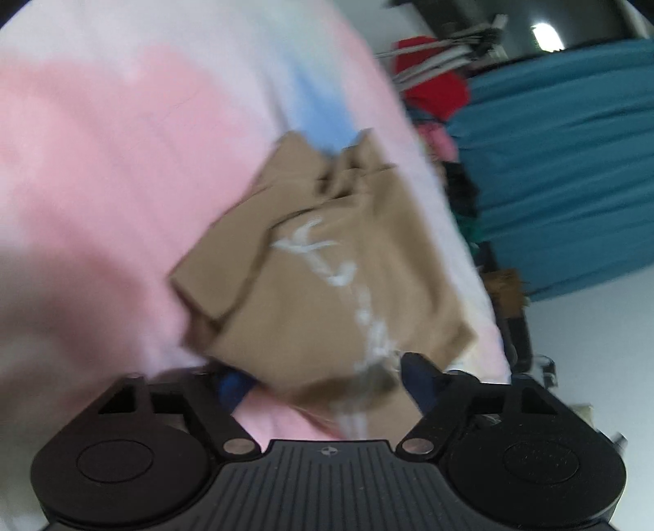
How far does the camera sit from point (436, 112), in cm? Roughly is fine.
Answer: 112 cm
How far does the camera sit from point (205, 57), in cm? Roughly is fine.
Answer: 15 cm
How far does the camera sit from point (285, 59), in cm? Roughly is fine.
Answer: 24 cm
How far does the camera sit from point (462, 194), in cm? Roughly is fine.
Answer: 132 cm
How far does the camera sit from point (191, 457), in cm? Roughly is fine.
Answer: 5 cm
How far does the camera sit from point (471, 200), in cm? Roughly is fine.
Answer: 139 cm
